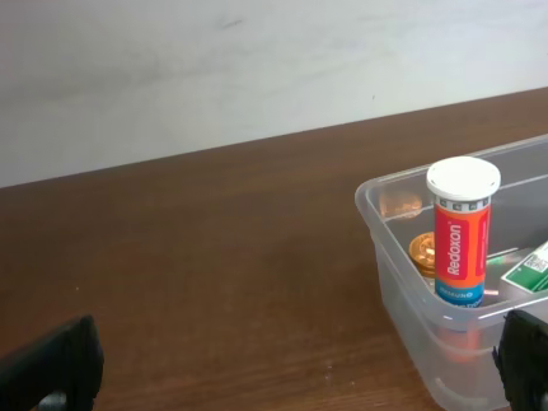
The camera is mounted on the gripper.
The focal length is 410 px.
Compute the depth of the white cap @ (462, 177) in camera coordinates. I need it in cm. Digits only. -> 20.6
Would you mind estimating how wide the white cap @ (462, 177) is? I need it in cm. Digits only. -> 3.4
